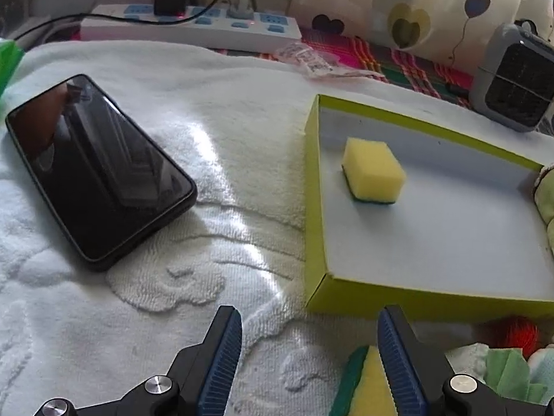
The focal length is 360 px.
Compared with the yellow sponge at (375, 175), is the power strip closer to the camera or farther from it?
Farther.
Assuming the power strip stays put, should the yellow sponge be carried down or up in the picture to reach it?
Up.
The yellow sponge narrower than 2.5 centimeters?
No.
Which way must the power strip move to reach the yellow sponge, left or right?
Right.
